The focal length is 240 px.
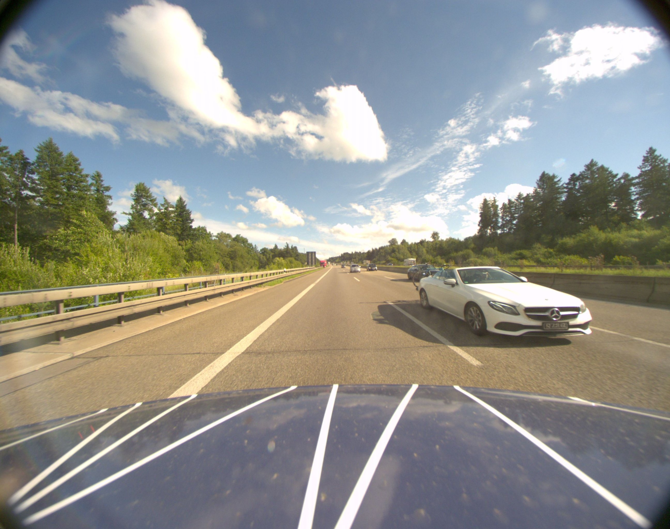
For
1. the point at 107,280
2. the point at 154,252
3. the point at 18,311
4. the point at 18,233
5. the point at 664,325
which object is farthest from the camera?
the point at 18,233

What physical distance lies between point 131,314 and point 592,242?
91457mm

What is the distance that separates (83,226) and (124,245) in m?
23.9

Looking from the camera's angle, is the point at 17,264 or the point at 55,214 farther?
the point at 55,214

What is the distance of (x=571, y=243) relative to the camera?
73681 mm

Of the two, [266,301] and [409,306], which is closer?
[409,306]

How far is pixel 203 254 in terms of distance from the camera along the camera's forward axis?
6588 centimetres

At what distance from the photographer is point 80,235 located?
124 ft

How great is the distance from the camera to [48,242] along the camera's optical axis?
4185cm

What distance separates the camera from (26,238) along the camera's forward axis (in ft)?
147

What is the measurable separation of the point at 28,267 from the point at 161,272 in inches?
452

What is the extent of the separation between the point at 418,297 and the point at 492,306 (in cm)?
255

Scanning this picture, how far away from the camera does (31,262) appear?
44.7ft

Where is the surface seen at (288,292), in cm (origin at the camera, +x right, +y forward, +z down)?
(-295, 1452, 159)

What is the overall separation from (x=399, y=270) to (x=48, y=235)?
66.5m

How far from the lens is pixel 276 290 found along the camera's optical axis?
15.7 metres

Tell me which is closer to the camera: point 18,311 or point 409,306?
point 18,311

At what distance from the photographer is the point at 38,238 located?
150 feet

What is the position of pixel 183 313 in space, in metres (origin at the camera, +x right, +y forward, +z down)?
(-5.41, 8.33, 1.63)

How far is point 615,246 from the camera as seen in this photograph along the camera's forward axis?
53.8 meters

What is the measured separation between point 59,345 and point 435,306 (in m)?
8.68

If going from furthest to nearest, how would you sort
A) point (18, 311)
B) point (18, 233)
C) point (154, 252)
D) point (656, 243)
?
point (656, 243) → point (18, 233) → point (154, 252) → point (18, 311)

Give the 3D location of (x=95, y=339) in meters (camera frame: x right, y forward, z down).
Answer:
(-5.56, 5.44, 1.67)
